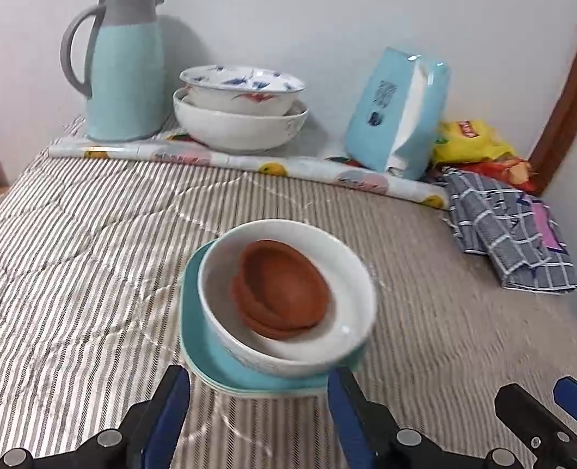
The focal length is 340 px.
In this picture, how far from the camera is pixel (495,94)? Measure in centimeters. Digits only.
56.0

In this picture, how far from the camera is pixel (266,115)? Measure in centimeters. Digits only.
42.1

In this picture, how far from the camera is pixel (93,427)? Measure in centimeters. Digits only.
17.8

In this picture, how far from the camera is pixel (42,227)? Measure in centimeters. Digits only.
30.3

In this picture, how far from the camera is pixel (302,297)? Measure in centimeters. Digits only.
23.7

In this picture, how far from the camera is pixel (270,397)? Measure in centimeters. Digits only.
22.9

